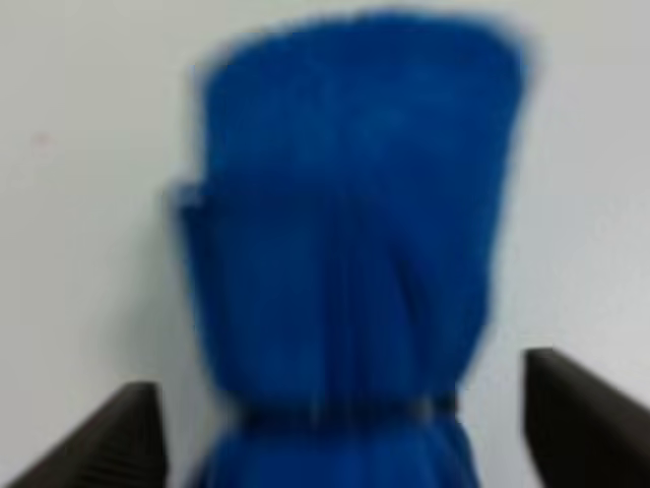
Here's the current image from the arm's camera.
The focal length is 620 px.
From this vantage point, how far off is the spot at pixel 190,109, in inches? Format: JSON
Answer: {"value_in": 7.8}
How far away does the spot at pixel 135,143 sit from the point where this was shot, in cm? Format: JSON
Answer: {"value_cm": 19.4}
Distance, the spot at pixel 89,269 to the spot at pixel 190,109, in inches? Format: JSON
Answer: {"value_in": 2.3}
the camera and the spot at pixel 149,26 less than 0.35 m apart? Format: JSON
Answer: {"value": true}
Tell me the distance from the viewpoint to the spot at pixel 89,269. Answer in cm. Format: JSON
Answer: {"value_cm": 17.9}
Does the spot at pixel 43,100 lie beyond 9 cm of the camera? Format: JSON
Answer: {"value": true}
